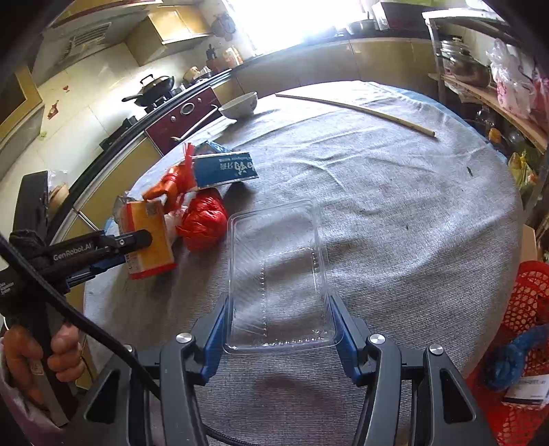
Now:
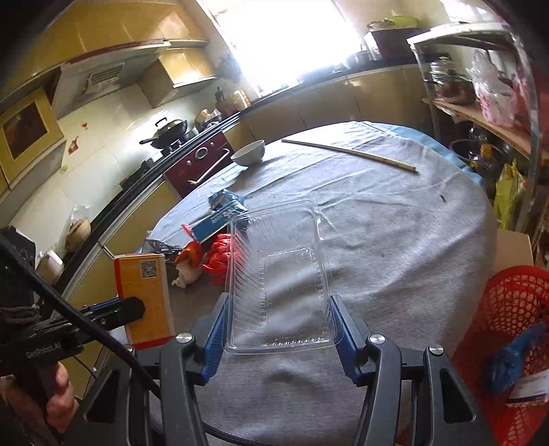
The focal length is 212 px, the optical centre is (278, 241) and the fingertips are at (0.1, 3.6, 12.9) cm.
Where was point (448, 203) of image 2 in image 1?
[475, 178]
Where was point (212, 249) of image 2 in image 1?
[189, 207]
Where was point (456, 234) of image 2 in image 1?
[488, 214]
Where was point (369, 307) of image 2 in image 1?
[394, 295]
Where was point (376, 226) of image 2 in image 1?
[395, 190]
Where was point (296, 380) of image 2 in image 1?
[295, 379]
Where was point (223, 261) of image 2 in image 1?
[202, 221]
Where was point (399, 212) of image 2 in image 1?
[421, 177]
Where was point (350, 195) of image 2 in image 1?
[360, 152]
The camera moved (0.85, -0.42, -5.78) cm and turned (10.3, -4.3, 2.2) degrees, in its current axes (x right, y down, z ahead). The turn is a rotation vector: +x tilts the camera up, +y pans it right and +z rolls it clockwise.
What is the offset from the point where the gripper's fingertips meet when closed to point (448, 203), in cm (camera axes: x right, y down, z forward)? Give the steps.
Match in image 1: (475, 178)
Lens distortion: too large to triangulate
Depth ≈ 19.2 cm
Right of the camera ≈ 20.7 cm
Down from the camera ≈ -4.7 cm
Offset = (right, down, depth) - fingertips = (20.7, -4.7, 19.2) - (0.1, 3.6, 12.9) = (20.6, -8.3, 6.3) cm
Between the fingers? no
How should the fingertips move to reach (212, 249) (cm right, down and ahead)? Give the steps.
Match in image 1: (189, 207)
Lens distortion: small
Corrected for the turn = (189, 207) rotated by (-10.3, 4.3, -2.2) degrees = (208, 249)
Disparity in x = 208 - 212 = -4 px, too small to triangulate
Depth ≈ 28.0 cm
Right of the camera ≈ -9.0 cm
Down from the camera ≈ 1.0 cm
Offset = (right, down, depth) - fingertips = (-9.0, 1.0, 28.0) - (0.1, 3.6, 12.9) = (-9.1, -2.6, 15.1) cm
Between the fingers? no
